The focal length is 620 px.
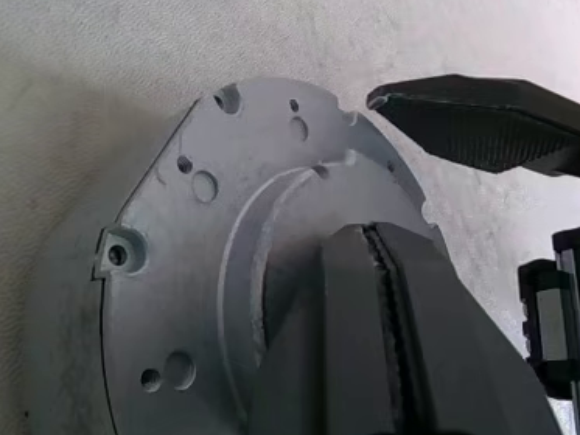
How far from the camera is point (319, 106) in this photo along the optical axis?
0.419ft

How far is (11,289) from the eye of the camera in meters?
0.105

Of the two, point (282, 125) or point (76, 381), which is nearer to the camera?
point (76, 381)

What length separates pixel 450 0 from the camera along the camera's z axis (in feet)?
0.988

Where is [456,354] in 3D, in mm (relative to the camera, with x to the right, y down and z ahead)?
(18, 15, 65)

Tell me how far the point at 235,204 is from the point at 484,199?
191 millimetres

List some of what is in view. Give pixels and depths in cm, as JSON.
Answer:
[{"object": "housing", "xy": [173, 247], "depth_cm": 9.2}]

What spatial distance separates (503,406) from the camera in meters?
0.062

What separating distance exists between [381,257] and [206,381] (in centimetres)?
3.2

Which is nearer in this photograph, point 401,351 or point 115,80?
point 401,351

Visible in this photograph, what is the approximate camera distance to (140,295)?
87mm

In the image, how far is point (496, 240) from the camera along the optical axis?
264 mm

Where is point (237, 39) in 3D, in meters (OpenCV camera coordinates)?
(-0.014, -0.050, 0.169)

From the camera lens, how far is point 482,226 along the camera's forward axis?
25.8 centimetres

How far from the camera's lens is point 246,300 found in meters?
0.097

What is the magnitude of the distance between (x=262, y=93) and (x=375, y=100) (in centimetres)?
4.1

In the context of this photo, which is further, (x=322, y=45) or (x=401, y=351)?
(x=322, y=45)

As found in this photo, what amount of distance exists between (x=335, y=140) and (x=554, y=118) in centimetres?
5.7
